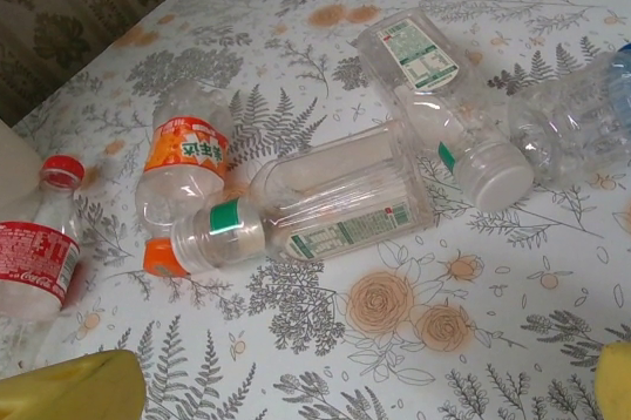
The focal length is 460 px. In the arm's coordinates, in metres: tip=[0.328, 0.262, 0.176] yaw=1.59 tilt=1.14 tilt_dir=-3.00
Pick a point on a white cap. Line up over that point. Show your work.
White cap: pixel (494, 176)
Going straight down, the gripper lands: below the image
Gap right in the image ≈ 0.046 m
Gap up in the image ≈ 0.136 m
Image right, in the arm's axes = (cos(yaw), sin(yaw)) = (cos(1.59), sin(1.59)) = (-0.019, 1.000)
Image up, in the arm's axes = (-sin(yaw), cos(yaw)) = (-1.000, -0.019)
Move = gap right × image right + gap up × image up = 0.046 × (-0.019, 1.000) + 0.136 × (-1.000, -0.019) = (-0.137, 0.043) m
Target = tip + move = (0.328, 0.262) + (-0.137, 0.043) = (0.191, 0.305) m
Length of the move = √((-0.137)² + 0.043²) = 0.144 m
Lined up already (within 0.02 m)? 0.144 ≥ 0.02, so no
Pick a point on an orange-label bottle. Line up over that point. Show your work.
Orange-label bottle: pixel (187, 141)
Going straight down, the gripper lands: below the image
Gap right in the image ≈ -0.158 m
Gap up in the image ≈ 0.210 m
Image right, in the arm's axes = (cos(yaw), sin(yaw)) = (cos(1.59), sin(1.59)) = (-0.019, 1.000)
Image up, in the arm's axes = (-sin(yaw), cos(yaw)) = (-1.000, -0.019)
Move = gap right × image right + gap up × image up = -0.158 × (-0.019, 1.000) + 0.210 × (-1.000, -0.019) = (-0.207, -0.162) m
Target = tip + move = (0.328, 0.262) + (-0.207, -0.162) = (0.121, 0.100) m
Length of the move = √((-0.207)² + (-0.162)²) = 0.263 m
Lined up already (within 0.02 m)? 0.263 ≥ 0.02, so no
